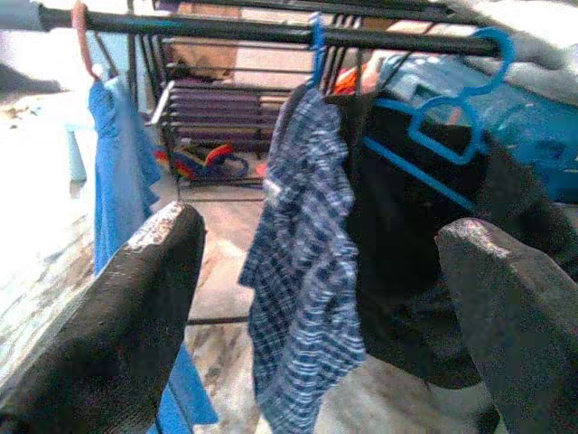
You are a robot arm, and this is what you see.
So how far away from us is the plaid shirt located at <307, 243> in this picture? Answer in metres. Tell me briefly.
The distance from the camera to the plaid shirt located at <307, 243> is 0.356m.
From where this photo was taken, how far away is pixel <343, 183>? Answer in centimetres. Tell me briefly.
Pixel <343, 183> is at a depth of 33.9cm.
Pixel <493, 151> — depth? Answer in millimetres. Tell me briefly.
In camera coordinates, pixel <493, 151> has a depth of 375mm.
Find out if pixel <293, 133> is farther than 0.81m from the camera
nope
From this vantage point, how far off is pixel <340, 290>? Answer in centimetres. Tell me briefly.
Looking through the camera, pixel <340, 290> is about 33.2cm away.
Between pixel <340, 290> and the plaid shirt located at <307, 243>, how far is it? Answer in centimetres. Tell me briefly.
Measured point to point, the plaid shirt located at <307, 243> and pixel <340, 290> are 5.5cm apart.
